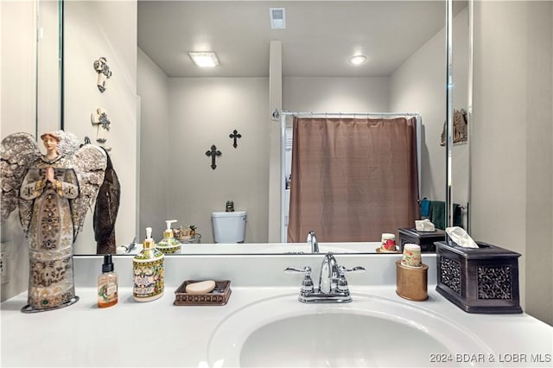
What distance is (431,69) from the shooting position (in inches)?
39.2

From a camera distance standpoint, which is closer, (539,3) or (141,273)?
(141,273)

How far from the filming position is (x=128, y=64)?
0.96 m

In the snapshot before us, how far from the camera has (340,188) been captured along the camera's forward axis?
1035mm

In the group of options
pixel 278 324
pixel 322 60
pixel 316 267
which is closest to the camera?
pixel 278 324

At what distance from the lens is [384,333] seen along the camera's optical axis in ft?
2.29

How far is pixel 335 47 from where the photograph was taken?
1.03 metres

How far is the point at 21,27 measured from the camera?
30.7 inches

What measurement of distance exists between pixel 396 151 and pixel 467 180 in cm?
28

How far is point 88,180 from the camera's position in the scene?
75cm

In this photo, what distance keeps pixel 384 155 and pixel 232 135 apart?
648 millimetres

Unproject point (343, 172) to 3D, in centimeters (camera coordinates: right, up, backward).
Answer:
(29, 5, -104)

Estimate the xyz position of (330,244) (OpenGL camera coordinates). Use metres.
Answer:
(0.22, -0.25, -0.99)

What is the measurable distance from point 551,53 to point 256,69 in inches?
43.2

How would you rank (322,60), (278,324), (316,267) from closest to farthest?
1. (278,324)
2. (316,267)
3. (322,60)

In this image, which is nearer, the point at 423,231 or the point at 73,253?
the point at 73,253

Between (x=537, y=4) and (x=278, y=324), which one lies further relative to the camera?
(x=537, y=4)

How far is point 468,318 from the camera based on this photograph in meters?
0.66

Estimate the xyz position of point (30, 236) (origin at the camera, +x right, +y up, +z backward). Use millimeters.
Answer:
(-692, -147, -678)

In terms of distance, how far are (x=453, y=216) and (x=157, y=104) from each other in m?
1.25

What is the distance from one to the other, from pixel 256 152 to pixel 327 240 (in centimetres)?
47

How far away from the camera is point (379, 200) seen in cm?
102

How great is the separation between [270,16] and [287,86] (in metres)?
0.29
